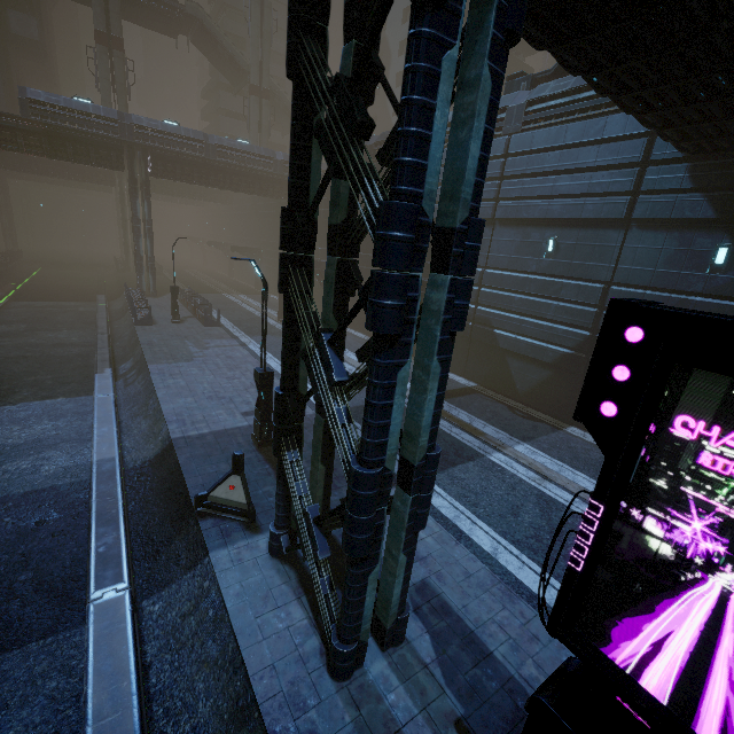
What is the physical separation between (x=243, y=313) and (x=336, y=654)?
28597 mm

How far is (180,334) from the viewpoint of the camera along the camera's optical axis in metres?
22.7

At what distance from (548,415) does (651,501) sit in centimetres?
1502

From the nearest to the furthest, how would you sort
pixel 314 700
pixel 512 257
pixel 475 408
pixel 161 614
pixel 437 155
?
pixel 437 155 → pixel 314 700 → pixel 161 614 → pixel 475 408 → pixel 512 257

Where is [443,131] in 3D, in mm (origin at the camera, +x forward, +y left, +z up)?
(3523, -732, 2263)

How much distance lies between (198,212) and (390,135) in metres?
77.8

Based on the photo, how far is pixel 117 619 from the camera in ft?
21.0

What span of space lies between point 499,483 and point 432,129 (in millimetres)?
10094

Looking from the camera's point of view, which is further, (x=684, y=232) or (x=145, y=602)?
(x=684, y=232)

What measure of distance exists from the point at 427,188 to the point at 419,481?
12.0ft

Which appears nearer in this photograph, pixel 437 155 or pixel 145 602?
pixel 437 155

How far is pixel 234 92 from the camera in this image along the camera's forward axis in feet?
150

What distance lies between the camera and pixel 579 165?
574 inches

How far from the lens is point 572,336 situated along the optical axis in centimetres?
1535

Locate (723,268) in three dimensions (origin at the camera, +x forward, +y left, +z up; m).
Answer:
(11.59, -11.25, 3.10)

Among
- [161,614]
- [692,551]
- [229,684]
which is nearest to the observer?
[692,551]

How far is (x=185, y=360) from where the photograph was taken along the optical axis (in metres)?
18.3

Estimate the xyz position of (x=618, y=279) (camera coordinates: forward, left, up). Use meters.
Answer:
(13.98, -9.59, 3.34)

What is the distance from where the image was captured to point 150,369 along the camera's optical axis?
1662cm

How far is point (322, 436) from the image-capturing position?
7.19 m

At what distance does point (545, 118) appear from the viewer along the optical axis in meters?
16.0

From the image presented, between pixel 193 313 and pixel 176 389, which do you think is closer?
pixel 176 389

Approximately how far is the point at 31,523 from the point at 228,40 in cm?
5078
